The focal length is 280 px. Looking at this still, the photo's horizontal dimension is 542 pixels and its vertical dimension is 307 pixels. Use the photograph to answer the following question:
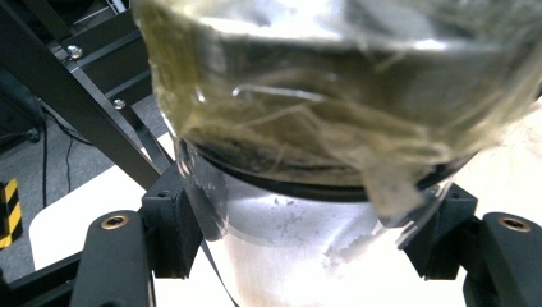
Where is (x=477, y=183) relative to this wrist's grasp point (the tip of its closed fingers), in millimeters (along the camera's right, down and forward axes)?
(266, 32, 253)

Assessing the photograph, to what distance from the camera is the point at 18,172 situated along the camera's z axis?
4.008 feet

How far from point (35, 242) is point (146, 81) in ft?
1.00

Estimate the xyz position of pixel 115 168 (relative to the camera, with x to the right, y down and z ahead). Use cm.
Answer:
(-22.7, 2.1, 40.3)

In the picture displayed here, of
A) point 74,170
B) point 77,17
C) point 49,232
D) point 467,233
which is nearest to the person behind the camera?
point 467,233

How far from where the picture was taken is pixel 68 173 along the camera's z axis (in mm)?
1174

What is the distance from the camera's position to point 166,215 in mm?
73

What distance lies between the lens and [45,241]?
1.195 feet

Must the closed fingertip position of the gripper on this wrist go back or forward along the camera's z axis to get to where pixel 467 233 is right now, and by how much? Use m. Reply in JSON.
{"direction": "back", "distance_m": 0.042}

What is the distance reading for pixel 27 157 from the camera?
1259mm

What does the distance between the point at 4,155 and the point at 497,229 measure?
1789mm

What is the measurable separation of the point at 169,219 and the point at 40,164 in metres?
1.53

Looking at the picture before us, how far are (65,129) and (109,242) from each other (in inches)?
62.54

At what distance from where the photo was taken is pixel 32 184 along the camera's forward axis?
46.00 inches

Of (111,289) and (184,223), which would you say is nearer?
(111,289)

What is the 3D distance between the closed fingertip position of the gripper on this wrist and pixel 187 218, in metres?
0.05

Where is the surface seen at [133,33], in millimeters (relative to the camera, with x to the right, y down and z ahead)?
(-103, -89, 205)

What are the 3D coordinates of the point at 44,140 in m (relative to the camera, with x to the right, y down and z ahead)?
(-1.081, -0.065, 1.309)

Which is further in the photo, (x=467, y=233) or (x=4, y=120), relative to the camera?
(x=4, y=120)

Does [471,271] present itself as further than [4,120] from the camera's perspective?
No

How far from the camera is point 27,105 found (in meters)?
1.26

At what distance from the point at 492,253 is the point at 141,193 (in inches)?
15.60

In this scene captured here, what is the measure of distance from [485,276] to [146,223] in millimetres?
85

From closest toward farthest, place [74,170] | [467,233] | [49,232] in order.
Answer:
[467,233]
[49,232]
[74,170]

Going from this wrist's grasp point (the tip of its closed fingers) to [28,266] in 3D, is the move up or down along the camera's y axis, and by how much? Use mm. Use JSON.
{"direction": "down", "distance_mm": 386}

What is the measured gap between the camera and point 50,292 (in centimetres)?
6.2

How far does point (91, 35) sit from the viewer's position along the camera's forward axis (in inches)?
7.43
